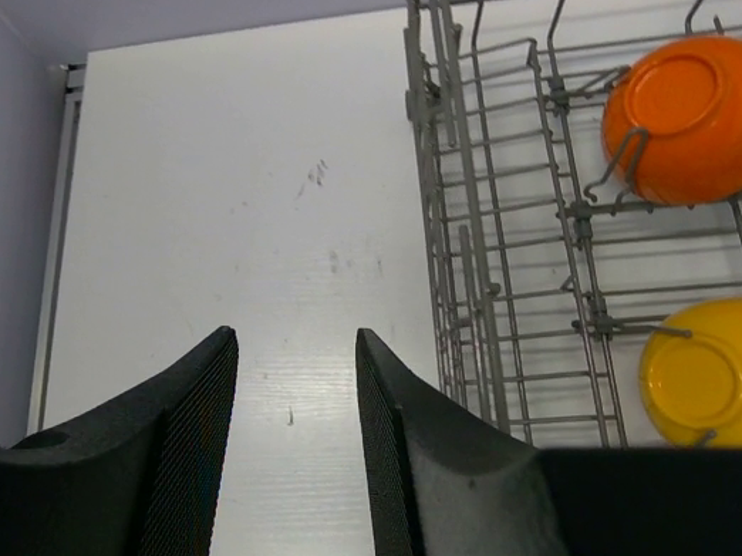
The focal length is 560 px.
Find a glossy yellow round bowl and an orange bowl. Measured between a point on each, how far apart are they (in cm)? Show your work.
Glossy yellow round bowl: pixel (705, 381), depth ≈ 30.5 cm
Orange bowl: pixel (698, 94), depth ≈ 33.8 cm
Offset in the image plane ≈ 17.1 cm
Depth offset = 33.8 − 30.5 = 3.3 cm
Total distance = √(offset in the image plane² + depth offset²) = √(17.1² + 3.3²) = 17.4 cm
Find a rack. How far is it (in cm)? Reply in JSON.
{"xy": [556, 269], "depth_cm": 43.7}
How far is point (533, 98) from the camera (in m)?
0.465
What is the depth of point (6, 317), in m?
0.506
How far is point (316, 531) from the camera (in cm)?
41.9
